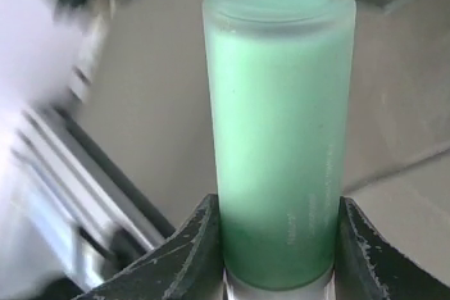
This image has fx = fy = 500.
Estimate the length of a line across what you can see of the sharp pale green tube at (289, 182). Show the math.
Actual span ≈ 2.9 cm
Opposite edges: (217, 182), (341, 182)
Span in pixels = 341 - 217 = 124 px
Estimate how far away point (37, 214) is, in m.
0.635
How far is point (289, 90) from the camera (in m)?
0.096
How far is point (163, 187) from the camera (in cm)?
50.2
